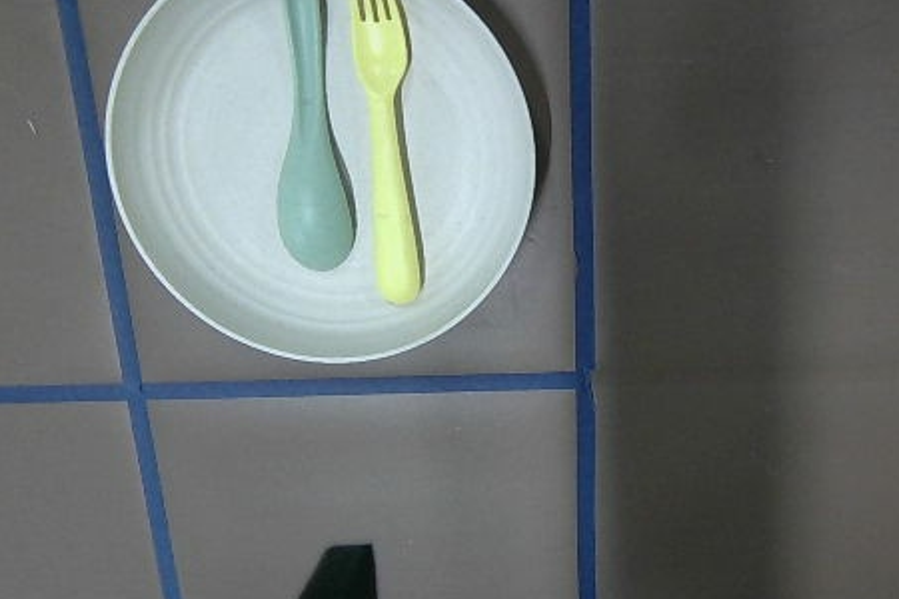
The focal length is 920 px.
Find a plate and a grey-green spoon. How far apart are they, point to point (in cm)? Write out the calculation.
Plate: at (200, 96), depth ~ 44.3 cm
Grey-green spoon: at (314, 212), depth ~ 45.2 cm
Difference across the image ~ 7.6 cm
Depth difference = 45.2 - 44.3 = 0.9 cm
Total distance = sqrt(difference across the image**2 + depth difference**2) = sqrt(7.6**2 + 0.9**2) = 7.7 cm
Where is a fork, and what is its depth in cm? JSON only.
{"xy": [382, 48], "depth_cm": 42.7}
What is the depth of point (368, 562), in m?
0.14
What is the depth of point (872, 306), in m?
0.48
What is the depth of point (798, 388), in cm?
49.5
